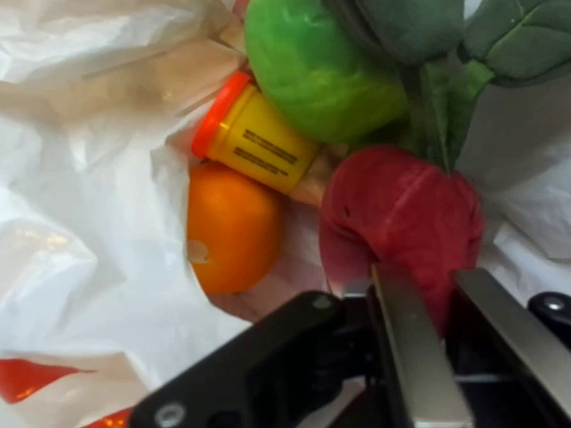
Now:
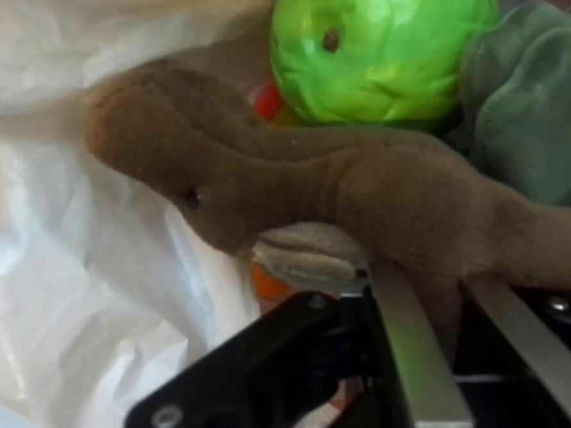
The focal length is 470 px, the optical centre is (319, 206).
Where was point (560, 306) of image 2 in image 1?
on the gripper
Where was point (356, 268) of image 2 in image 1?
moved
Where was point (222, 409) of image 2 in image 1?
on the gripper
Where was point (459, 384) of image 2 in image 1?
on the gripper
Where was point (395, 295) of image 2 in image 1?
on the gripper
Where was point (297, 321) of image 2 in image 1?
on the gripper
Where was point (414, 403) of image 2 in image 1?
on the gripper
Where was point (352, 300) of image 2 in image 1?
on the gripper
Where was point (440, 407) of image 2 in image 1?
on the gripper
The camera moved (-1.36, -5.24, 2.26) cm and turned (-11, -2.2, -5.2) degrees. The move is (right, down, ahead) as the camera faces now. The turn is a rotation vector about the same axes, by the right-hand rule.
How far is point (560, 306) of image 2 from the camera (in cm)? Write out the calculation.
Same point in image 1: it moves with the camera, so can't triangulate
Estimated depth ~ 11.8 cm
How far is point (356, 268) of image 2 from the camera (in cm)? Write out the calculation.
Same point in image 1: it moved, so can't triangulate
Estimated depth ~ 13.1 cm
